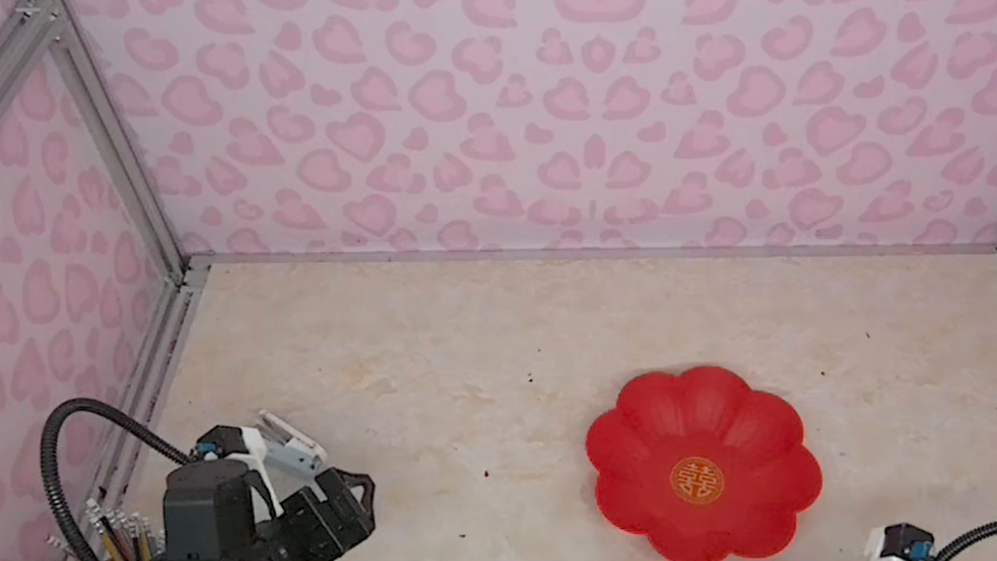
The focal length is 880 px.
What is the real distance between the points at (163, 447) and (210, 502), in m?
0.130
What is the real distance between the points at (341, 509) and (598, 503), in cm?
30.4
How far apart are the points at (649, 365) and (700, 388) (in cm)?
9.4
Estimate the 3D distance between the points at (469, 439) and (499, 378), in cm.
9.1
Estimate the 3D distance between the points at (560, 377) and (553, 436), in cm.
8.7
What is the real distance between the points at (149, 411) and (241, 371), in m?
0.120
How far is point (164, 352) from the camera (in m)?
1.161
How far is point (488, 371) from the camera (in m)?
1.109
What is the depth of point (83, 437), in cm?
106.5
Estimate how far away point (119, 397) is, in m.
1.143
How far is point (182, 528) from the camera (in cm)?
60.4
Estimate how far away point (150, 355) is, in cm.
118.7
